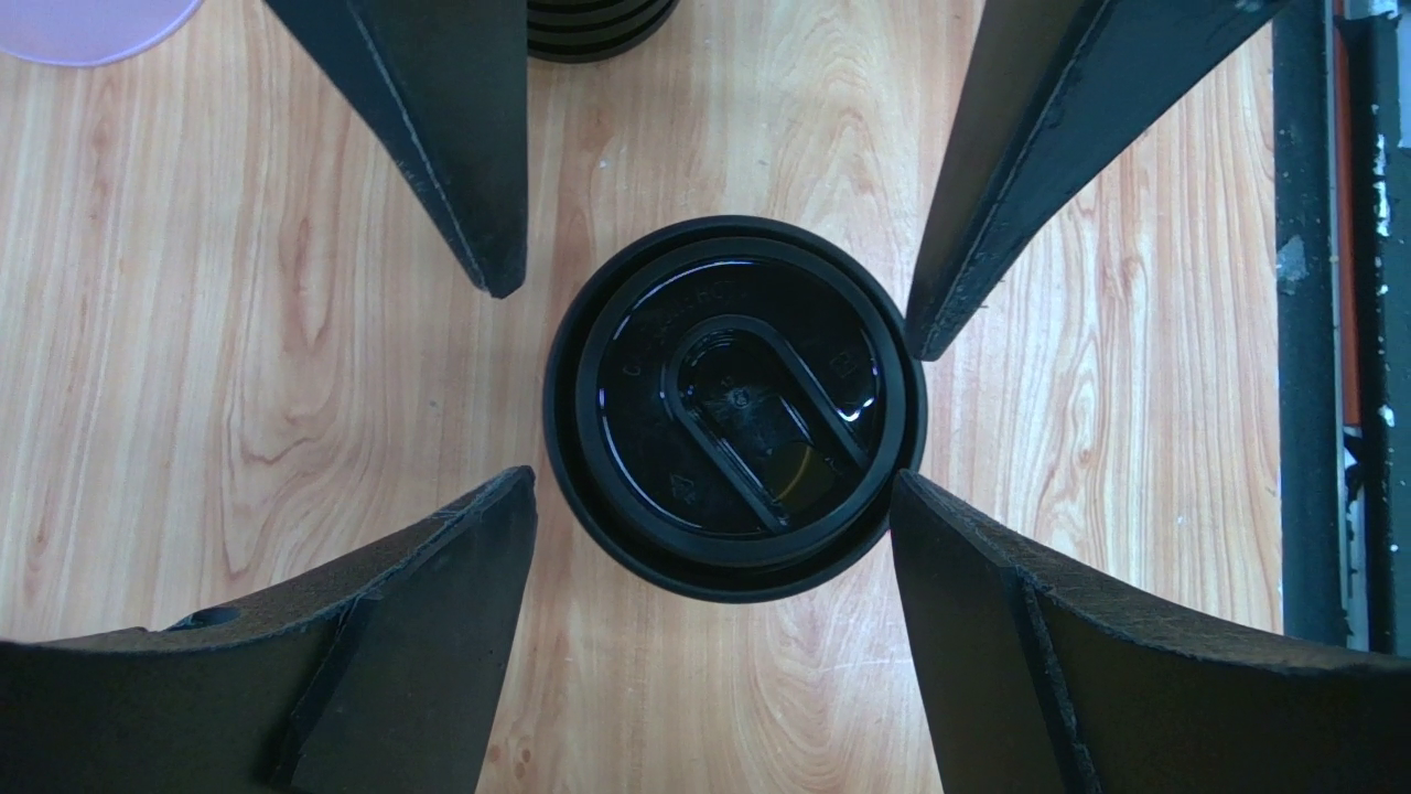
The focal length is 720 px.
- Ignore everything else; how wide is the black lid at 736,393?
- Probably around 8.3 cm.
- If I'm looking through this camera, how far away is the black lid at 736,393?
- Somewhere near 15.4 cm.
